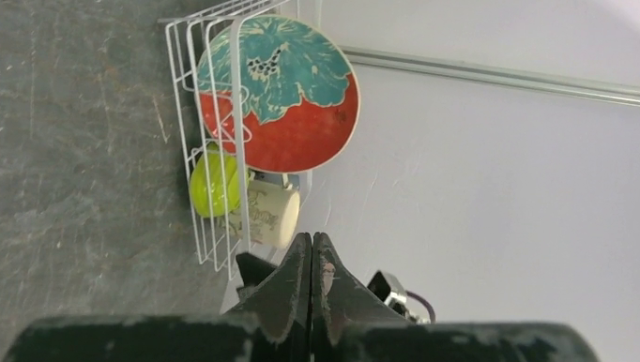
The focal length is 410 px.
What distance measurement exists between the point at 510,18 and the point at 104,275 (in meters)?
0.74

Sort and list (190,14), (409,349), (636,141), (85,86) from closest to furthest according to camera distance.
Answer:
(409,349), (85,86), (190,14), (636,141)

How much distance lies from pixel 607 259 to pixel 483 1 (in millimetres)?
529

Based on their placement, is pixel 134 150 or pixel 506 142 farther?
pixel 506 142

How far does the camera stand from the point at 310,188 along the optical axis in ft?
2.90

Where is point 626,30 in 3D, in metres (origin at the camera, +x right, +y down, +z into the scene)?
(0.521, -0.256, 0.691)

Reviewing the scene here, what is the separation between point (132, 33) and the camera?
0.43 metres

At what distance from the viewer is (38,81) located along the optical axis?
332 mm

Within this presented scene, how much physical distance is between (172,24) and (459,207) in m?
0.63

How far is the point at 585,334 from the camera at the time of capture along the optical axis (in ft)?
2.43

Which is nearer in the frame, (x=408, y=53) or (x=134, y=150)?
(x=134, y=150)

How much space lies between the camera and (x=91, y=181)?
411mm

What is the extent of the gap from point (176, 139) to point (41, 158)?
0.21 meters

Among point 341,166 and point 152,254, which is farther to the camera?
point 341,166

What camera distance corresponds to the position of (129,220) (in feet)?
1.58

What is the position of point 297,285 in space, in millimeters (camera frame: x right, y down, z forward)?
(-5, 24, 91)

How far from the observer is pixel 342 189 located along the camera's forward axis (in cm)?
87.5

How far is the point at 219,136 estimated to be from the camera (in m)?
0.52

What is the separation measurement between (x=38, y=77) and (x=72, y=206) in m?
0.13

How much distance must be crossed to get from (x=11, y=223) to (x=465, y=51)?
0.81m

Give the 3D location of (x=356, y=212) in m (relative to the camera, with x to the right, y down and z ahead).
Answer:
(0.076, 0.067, 0.860)

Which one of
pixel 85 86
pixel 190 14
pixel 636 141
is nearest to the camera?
pixel 85 86

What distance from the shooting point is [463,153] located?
848 mm
